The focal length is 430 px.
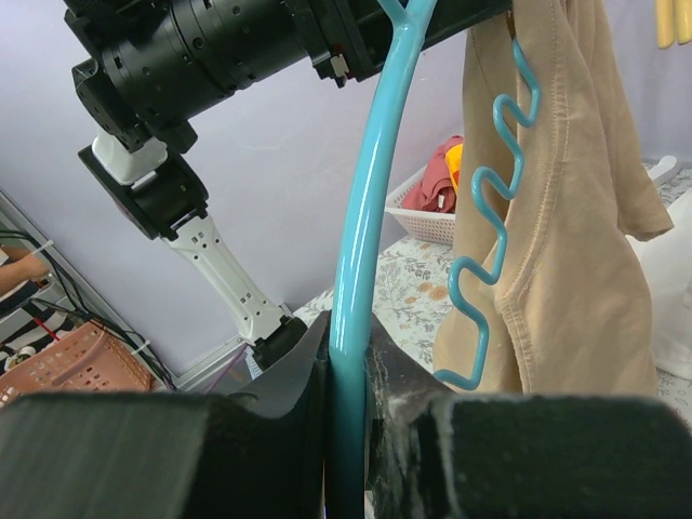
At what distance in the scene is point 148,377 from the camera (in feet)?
3.005

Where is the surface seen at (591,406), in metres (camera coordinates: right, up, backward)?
(0.020, -0.011, -0.034)

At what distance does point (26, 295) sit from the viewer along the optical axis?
74.4cm

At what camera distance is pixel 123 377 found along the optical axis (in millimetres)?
858

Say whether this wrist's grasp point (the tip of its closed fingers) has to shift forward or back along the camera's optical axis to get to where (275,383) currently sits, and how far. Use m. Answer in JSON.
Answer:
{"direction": "back", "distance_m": 0.065}

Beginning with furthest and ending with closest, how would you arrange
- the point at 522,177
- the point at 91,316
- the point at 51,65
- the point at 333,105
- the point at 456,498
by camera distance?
the point at 333,105 > the point at 91,316 > the point at 51,65 > the point at 522,177 > the point at 456,498

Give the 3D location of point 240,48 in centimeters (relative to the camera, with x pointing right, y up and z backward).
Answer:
(-5.7, 11.2, -21.8)

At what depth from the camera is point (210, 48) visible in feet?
0.712

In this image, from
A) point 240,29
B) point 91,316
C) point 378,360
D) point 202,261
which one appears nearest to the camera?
point 378,360

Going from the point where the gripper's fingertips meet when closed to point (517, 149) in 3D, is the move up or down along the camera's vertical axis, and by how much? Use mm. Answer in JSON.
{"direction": "up", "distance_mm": 82}

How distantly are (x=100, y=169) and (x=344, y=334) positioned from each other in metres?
0.471

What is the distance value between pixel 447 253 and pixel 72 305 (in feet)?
2.372

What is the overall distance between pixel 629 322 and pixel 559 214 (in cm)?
10.9

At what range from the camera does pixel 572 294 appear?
0.270m

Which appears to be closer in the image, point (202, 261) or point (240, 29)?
point (240, 29)

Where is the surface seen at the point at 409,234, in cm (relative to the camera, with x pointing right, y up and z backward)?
(13.8, 7.0, -98.7)

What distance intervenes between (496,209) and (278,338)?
0.428 m

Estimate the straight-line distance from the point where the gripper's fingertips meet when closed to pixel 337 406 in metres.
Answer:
0.053

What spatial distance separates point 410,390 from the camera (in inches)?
3.15

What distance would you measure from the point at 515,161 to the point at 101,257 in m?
0.797

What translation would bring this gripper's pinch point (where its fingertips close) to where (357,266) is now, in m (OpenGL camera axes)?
(0.003, 0.018, 0.042)

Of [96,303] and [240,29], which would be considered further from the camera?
[96,303]

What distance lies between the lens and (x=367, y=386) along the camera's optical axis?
100 mm

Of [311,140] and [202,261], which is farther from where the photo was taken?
[311,140]

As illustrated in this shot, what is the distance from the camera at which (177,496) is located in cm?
3.0

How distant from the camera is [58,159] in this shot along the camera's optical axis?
722mm

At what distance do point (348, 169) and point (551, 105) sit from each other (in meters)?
0.737
